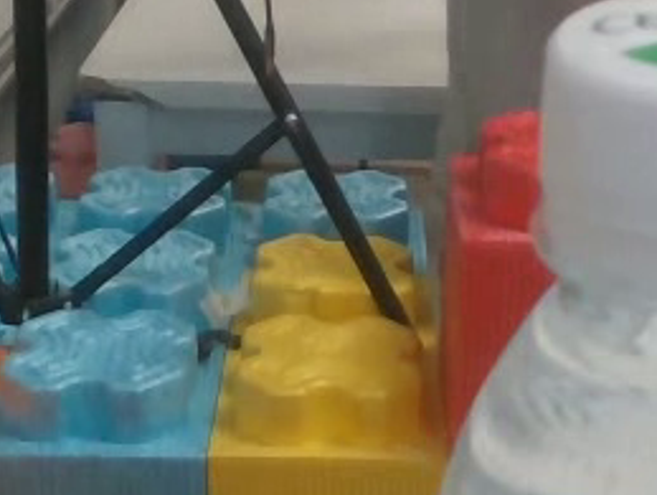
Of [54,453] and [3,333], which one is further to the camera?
[3,333]

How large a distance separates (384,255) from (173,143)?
1.094 feet

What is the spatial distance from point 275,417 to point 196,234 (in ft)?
0.839

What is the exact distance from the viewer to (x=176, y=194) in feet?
4.092

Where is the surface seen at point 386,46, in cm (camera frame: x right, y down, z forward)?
(5.7, -19.7, 151.4)

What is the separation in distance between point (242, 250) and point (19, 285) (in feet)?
0.692

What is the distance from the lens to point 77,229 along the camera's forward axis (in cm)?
122.8

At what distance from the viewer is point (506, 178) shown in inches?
35.37

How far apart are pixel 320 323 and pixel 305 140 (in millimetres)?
123

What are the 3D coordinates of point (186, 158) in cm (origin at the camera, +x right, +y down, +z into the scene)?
(-13.0, -8.1, 141.0)

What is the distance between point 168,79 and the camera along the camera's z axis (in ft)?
4.529

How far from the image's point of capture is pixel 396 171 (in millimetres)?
1402

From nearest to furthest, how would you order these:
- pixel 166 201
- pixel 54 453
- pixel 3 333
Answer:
1. pixel 54 453
2. pixel 3 333
3. pixel 166 201

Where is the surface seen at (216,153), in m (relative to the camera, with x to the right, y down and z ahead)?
(-0.102, -0.086, 1.406)

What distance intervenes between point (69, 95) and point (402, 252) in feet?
3.279

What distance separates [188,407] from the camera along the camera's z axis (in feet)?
3.234

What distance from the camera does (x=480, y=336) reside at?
2.986 feet

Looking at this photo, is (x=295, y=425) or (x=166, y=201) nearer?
(x=295, y=425)

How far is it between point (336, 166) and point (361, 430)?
1.634 feet

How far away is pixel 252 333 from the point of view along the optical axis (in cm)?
101.9

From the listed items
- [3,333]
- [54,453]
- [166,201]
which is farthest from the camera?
[166,201]

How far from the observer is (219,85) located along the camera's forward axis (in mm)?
1381
